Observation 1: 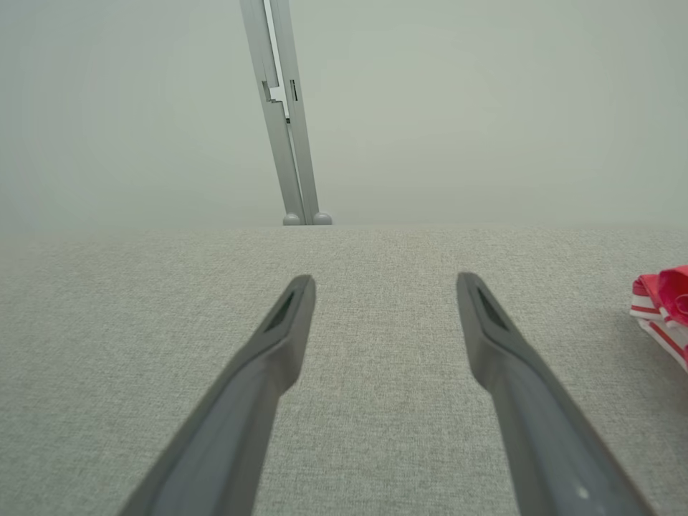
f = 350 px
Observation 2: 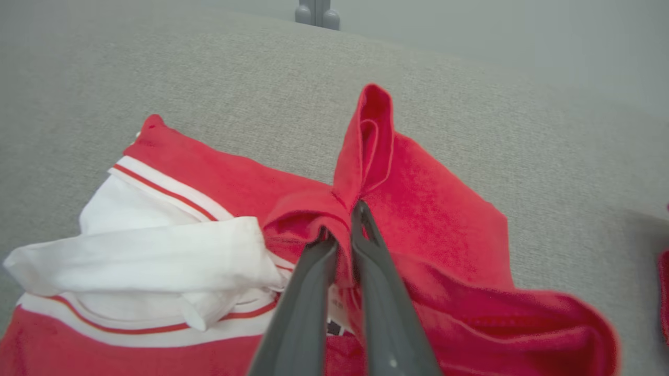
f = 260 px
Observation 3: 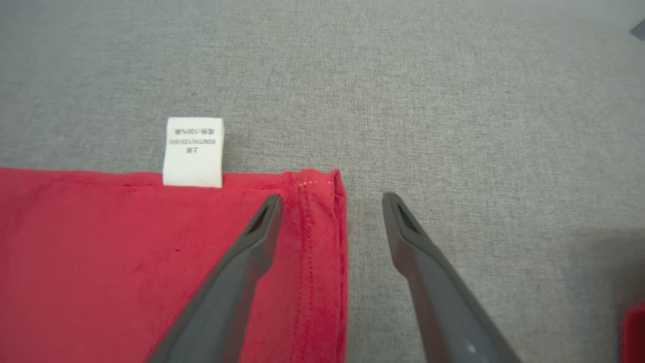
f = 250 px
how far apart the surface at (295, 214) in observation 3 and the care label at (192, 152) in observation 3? approximately 55 millimetres
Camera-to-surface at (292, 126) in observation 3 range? approximately 139 millimetres
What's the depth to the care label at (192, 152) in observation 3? approximately 113 millimetres
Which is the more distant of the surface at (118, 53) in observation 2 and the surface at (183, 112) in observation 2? the surface at (118, 53) in observation 2
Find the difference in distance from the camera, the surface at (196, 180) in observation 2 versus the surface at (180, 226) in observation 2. approximately 38 millimetres
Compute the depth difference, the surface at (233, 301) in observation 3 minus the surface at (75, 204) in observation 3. approximately -51 millimetres
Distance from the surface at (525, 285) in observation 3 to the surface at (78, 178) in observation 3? approximately 223 millimetres
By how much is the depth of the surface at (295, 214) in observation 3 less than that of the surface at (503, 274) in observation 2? 60 millimetres
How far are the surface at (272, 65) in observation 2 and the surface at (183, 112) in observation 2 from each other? approximately 102 millimetres
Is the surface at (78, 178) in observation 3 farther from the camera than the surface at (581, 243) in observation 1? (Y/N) N
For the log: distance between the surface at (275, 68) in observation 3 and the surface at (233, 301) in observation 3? approximately 136 millimetres
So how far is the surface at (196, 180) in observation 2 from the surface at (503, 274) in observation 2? approximately 223 millimetres
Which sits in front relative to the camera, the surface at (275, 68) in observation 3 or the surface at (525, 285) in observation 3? the surface at (525, 285) in observation 3
